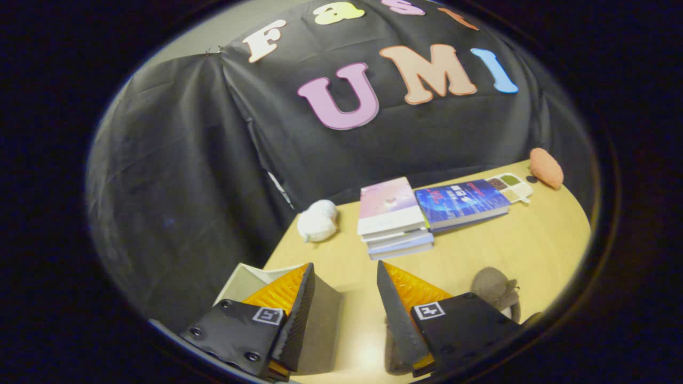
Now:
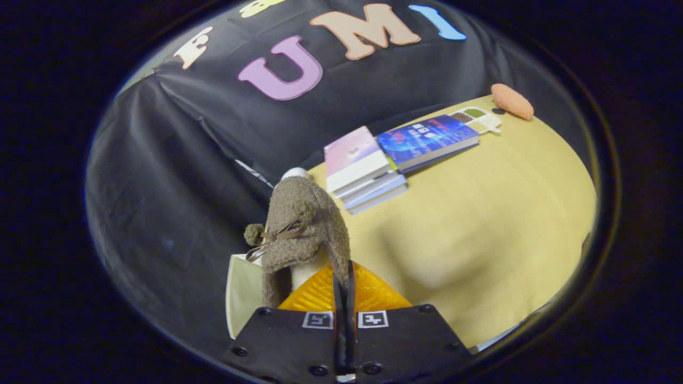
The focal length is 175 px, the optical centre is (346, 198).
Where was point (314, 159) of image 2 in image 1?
[345, 195]
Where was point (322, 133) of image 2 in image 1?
[361, 172]
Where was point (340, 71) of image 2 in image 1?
[395, 113]
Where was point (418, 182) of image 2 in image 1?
[444, 242]
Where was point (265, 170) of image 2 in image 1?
[293, 193]
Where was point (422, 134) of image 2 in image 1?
[459, 197]
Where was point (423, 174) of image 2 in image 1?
[450, 236]
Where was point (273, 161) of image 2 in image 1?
[304, 186]
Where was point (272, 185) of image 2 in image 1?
[295, 209]
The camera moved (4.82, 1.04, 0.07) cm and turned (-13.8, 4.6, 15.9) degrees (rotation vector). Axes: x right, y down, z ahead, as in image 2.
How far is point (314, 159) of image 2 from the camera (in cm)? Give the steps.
Match in image 1: (345, 195)
Lens distortion: too large to triangulate
Estimated depth: about 80.7 cm
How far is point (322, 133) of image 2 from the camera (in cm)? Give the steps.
Match in image 1: (361, 172)
Lens distortion: too large to triangulate
Estimated depth: about 71.6 cm
